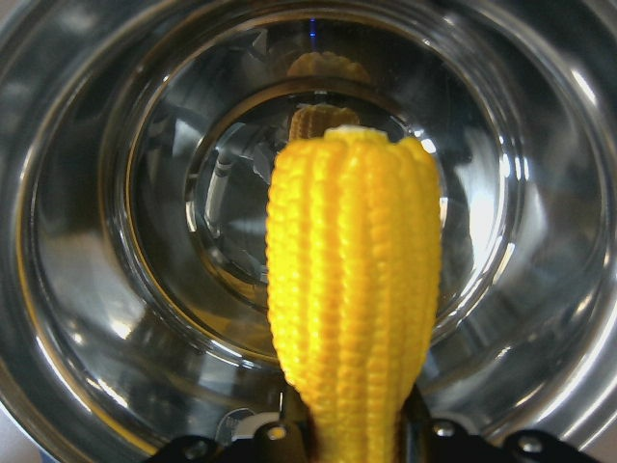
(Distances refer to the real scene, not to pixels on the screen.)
### Measure how far the spot at 167,48 and the spot at 340,388 are from each other.
12 centimeters or so.

### Would you say the spot at 340,388 lies more than 28 centimeters from where the camera is? True or false?
false

### How far does the camera sit from the spot at 254,130?
Roughly 20 centimeters.

### Which lies at a shorter distance from the camera: the spot at 19,399 or the spot at 388,438?
The spot at 388,438 is closest.

### what depth is the spot at 128,116 at
17 centimeters from the camera.

### Looking at this photo, what's the depth of the spot at 167,48?
Approximately 15 centimeters.

### How much distance lies between the spot at 19,399 and the spot at 424,260, point to point?
That's roughly 15 centimeters.

### What's the camera depth reading for the spot at 424,260?
Estimated at 12 centimeters.

